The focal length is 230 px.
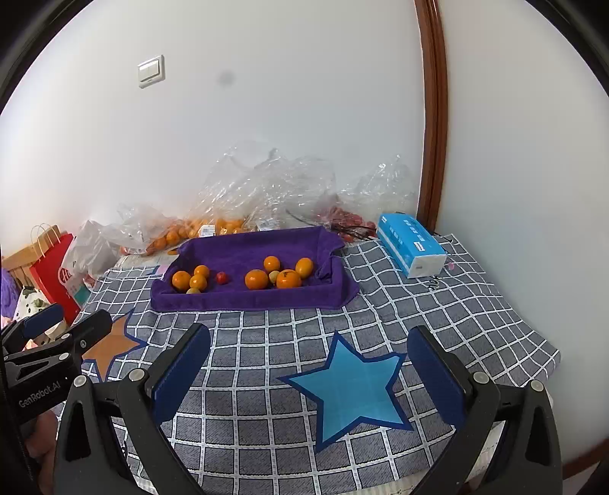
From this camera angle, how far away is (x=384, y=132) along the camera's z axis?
0.571 m

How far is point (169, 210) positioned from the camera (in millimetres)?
630

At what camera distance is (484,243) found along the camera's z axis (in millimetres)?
460

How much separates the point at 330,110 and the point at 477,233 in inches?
19.53

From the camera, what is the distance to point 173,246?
22.44 inches

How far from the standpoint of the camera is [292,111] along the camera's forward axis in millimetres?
524

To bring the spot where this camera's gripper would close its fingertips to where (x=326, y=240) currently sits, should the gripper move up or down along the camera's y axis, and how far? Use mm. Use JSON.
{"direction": "up", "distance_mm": 75}

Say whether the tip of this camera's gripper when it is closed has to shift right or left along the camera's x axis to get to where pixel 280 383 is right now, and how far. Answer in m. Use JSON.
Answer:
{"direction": "left", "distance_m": 0.037}

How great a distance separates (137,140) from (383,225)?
0.723 metres

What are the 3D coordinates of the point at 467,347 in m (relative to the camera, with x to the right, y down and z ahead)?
(0.237, 0.132, 0.274)

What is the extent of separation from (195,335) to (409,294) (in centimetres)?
36.5

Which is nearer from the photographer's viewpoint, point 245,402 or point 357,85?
point 245,402

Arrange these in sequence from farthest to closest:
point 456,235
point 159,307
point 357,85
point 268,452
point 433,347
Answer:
point 456,235
point 357,85
point 159,307
point 268,452
point 433,347

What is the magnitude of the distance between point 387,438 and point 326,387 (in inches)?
4.01

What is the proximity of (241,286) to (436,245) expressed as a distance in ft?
1.257

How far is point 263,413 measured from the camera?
9.11 inches

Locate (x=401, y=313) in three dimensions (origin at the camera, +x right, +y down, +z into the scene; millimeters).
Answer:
(148, 88, 347)

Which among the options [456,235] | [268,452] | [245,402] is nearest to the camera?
[268,452]

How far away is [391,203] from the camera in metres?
0.603

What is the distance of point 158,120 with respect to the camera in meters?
0.472

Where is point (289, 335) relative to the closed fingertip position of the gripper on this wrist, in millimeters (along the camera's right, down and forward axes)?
(-30, 77, 207)

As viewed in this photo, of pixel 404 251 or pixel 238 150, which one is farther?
pixel 238 150

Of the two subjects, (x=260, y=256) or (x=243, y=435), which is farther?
(x=260, y=256)

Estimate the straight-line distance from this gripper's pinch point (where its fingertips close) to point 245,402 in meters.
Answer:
0.195

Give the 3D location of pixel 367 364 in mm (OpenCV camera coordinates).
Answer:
(77, 140, 283)

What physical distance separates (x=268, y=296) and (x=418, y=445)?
308mm

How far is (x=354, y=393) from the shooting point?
251 millimetres
